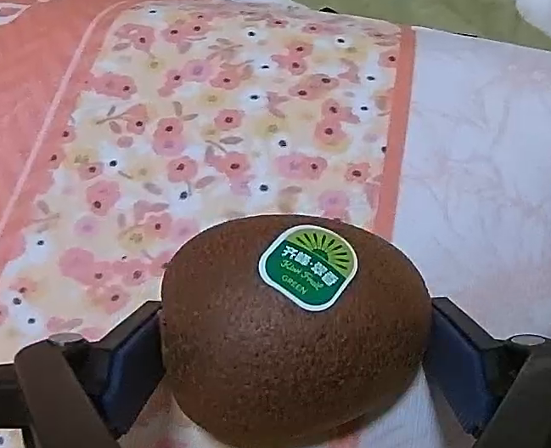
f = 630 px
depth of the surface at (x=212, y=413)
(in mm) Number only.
130
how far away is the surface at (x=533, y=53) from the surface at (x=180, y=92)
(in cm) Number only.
13.3
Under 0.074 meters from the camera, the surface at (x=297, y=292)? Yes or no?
No.
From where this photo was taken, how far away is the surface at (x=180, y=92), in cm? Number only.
20.6
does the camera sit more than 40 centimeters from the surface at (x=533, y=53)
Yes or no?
No.
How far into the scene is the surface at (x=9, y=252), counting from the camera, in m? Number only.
0.180
